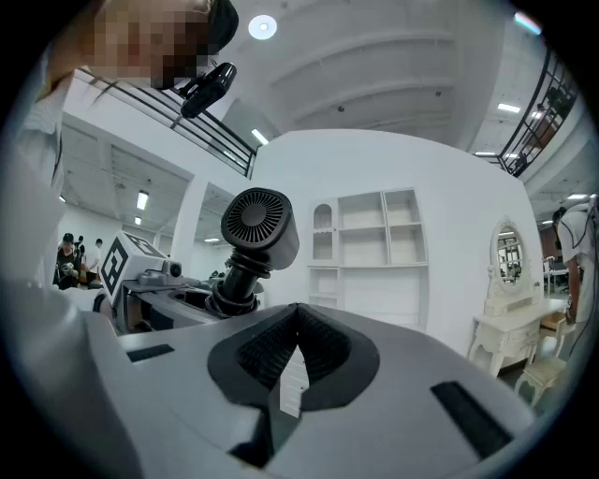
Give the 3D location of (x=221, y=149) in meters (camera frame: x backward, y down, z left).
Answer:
(-2.220, -1.637, 1.481)

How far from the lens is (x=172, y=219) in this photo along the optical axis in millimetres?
3023

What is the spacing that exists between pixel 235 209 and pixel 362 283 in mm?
1360

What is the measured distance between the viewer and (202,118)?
1825mm

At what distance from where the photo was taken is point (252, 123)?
3665 millimetres

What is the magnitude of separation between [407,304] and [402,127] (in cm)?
511.2

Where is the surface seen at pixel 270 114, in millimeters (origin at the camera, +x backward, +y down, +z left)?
(-3740, -3981, 975)

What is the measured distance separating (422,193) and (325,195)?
1056 millimetres

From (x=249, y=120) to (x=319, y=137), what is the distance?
3249 mm

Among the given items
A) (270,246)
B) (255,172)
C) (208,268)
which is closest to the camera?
(270,246)

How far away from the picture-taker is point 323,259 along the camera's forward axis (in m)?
1.212

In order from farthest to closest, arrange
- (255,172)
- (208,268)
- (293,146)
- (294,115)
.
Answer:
(208,268) > (294,115) > (255,172) > (293,146)

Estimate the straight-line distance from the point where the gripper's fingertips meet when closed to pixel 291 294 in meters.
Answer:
1.572

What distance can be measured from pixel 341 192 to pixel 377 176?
1.468 ft

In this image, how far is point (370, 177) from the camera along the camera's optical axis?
1410 millimetres

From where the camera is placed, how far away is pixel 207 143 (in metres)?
1.935

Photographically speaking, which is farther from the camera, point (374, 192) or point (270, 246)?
point (374, 192)

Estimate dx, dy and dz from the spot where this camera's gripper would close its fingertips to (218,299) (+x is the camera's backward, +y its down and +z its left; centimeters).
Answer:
(-2.3, 1.5, 7.9)

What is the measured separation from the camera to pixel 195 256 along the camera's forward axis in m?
4.654

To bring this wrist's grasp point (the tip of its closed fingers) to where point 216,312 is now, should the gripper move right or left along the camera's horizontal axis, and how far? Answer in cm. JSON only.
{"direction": "left", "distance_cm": 7.5}

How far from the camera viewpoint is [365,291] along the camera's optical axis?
47.23 inches

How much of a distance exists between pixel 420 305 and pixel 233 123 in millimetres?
5296

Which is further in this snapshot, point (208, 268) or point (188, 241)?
point (208, 268)

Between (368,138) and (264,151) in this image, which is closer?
(368,138)

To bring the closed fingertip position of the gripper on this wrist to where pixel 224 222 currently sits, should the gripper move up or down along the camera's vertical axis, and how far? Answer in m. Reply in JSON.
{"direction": "up", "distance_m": 0.068}

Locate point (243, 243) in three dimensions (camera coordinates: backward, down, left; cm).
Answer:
(-13.3, 0.8, 5.5)

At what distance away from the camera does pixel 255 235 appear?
0.446 ft
